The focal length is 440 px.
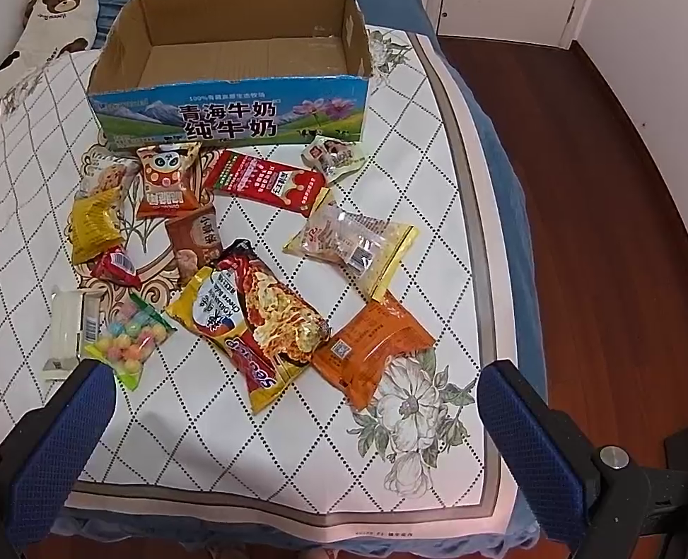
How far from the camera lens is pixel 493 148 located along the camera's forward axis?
561mm

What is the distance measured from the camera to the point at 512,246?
20.53 inches

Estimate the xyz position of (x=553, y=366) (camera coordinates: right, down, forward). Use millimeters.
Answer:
(645, 277, 1212)

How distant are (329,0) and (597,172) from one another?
1.480 m

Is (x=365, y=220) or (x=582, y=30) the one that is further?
(x=582, y=30)

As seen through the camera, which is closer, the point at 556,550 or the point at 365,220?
the point at 365,220

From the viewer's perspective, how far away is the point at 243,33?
0.574 m

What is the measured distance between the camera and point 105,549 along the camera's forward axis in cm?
92.8

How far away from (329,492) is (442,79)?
1.876ft

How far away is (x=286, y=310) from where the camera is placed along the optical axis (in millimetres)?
438

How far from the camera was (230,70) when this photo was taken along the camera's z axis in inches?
22.18

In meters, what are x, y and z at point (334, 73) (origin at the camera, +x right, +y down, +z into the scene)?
(-0.009, -0.294, 0.577)

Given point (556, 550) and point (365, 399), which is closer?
point (365, 399)

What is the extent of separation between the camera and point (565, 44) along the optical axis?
1916 mm

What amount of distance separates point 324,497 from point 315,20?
2.093 feet

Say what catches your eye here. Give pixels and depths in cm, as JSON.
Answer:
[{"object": "orange packet", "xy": [370, 348], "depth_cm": 43.4}, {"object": "large yellow-and-red noodle bag", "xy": [250, 324], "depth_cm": 43.5}, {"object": "red bar wrapper", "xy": [268, 182], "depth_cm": 50.5}, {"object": "quilted white bedspread", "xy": [413, 253], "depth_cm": 50.5}, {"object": "open cardboard milk box", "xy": [229, 115], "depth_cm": 45.3}, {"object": "white packet", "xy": [70, 324], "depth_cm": 43.0}]

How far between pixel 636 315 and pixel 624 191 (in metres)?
0.552

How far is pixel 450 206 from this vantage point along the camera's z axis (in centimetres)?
52.0
